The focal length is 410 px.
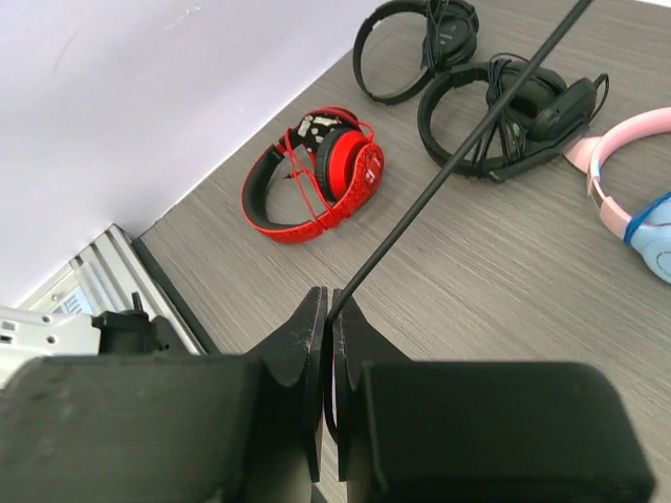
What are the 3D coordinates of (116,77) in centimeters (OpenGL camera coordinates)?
(-28.9, 22.9, -53.3)

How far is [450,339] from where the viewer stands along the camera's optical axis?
16.21 inches

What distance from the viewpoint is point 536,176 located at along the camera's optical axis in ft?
1.527

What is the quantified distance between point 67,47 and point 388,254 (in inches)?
17.83

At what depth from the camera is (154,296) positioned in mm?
553

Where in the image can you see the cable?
[451,168]

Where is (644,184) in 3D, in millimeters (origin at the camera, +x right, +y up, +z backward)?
(320, 69, -423)

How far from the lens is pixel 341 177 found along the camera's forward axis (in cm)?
46.5

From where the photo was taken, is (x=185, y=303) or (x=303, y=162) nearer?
(x=185, y=303)

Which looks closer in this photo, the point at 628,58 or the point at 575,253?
the point at 575,253

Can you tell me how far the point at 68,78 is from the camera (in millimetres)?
501

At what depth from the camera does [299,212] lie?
0.543m

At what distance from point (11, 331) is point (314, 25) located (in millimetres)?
605

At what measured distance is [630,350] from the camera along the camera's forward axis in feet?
1.178

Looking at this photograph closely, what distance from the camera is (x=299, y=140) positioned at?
557 millimetres

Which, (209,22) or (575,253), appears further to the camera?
(209,22)

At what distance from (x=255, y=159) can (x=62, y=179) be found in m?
0.266

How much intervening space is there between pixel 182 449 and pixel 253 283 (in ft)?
1.626
